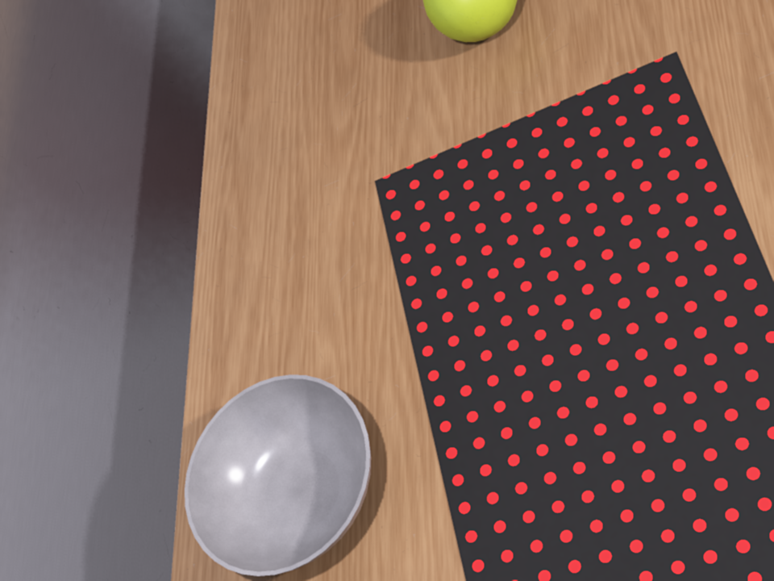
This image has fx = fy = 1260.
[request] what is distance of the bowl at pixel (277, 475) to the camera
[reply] 37.0 inches
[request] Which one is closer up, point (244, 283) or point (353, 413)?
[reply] Point (353, 413)
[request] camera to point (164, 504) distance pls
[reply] 47.0 inches
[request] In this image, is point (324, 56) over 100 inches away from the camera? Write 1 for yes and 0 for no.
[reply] 0
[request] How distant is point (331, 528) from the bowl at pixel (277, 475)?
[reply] 2.7 inches
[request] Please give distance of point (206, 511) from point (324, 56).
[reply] 16.7 inches
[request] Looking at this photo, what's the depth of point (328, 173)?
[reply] 41.6 inches
